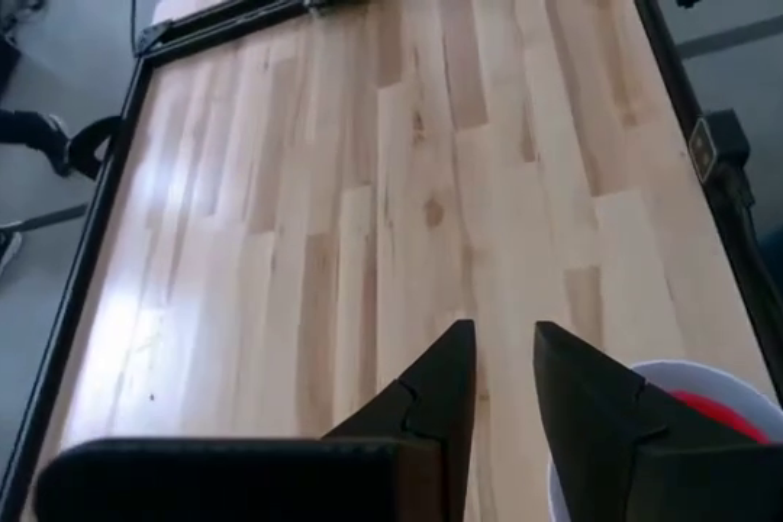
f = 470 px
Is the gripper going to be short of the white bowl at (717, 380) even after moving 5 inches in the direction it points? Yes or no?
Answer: Yes
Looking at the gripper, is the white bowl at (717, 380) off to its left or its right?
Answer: Right
